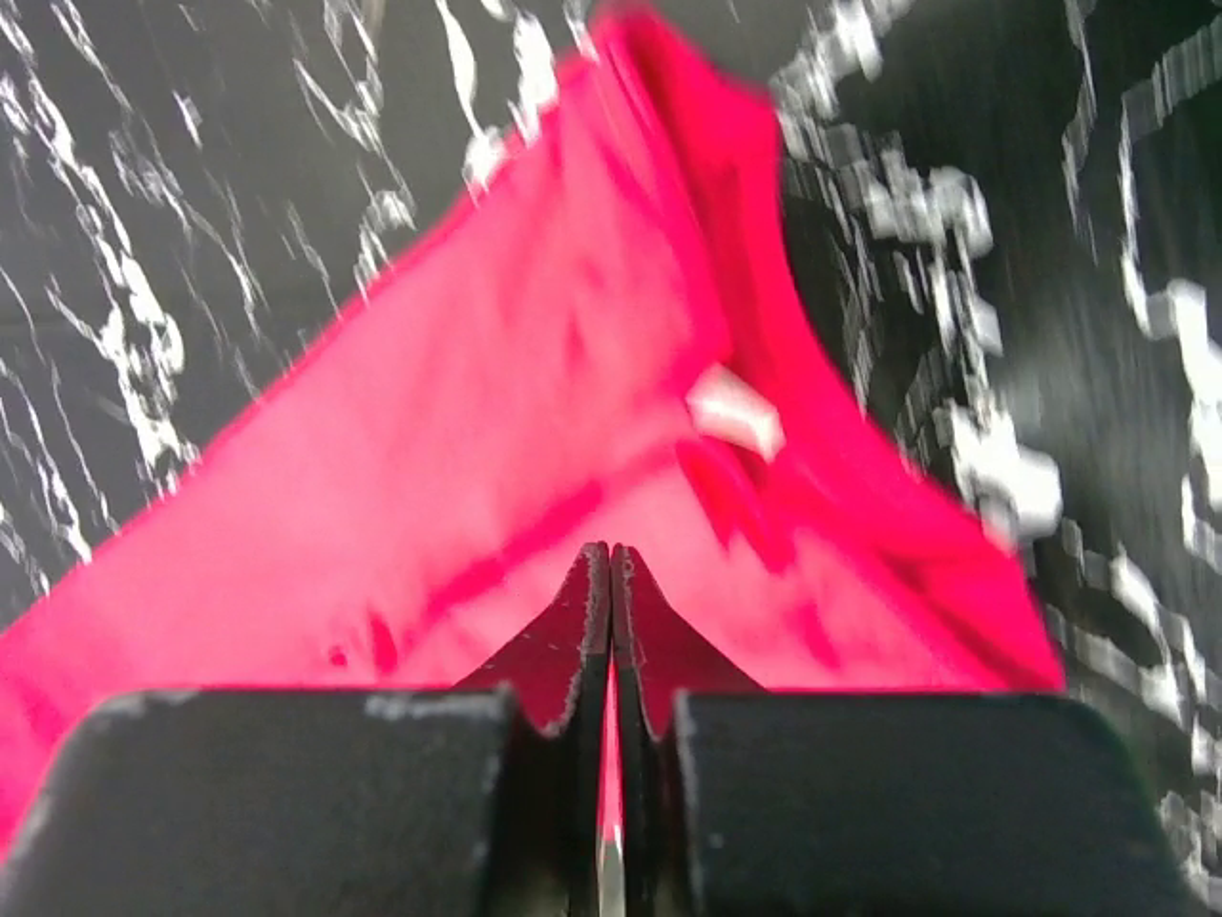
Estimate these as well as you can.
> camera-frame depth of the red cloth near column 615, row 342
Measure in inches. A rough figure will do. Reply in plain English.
The depth is 10 in.
